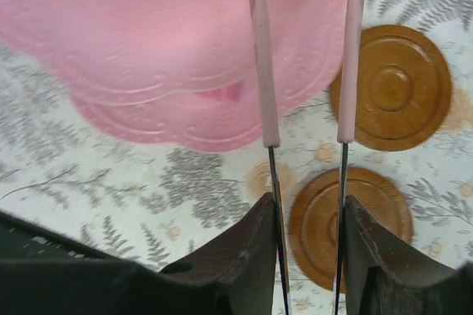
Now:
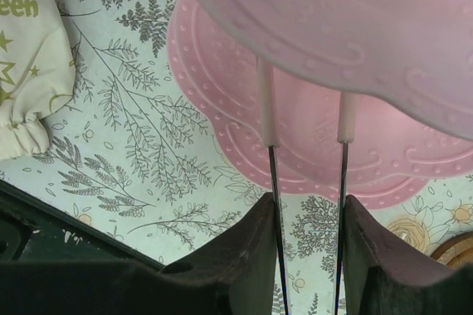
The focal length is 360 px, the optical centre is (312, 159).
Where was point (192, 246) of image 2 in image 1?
[67, 206]
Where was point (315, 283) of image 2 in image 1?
[189, 230]
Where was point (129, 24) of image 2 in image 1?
out of view
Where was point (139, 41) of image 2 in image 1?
out of view
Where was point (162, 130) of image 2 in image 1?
[25, 98]
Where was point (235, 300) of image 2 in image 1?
on the gripper
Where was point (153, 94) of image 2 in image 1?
[12, 65]
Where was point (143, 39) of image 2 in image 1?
out of view
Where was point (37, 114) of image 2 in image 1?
out of view
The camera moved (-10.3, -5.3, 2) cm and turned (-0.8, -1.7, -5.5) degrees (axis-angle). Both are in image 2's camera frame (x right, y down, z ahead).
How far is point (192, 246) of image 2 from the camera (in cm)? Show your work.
Match in image 1: (67, 206)
Lens distortion: small
Corrected for the turn = (67, 206) rotated by (0.8, 1.7, 5.5) degrees = (80, 177)
Shift in x = 80 - 192 = -112 px
Pixels from centre = 80 - 312 = -232 px
Depth = (focal length · move right - pixels from centre · move ahead) / shift = (360 · (-10.3) - (-232) · 2) / (-112) = (-3708 - (-464)) / (-112) = -3244 / (-112) = 29.0 cm
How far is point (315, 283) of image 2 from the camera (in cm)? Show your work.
Match in image 1: (189, 230)
Lens distortion: small
Corrected for the turn = (189, 230) rotated by (0.8, 1.7, 5.5) degrees = (195, 213)
Shift in x = 195 - 315 = -120 px
Pixels from centre = 195 - 312 = -117 px
Depth = (focal length · move right - pixels from centre · move ahead) / shift = (360 · (-10.3) - (-117) · 2) / (-120) = (-3708 - (-234)) / (-120) = -3474 / (-120) = 28.9 cm
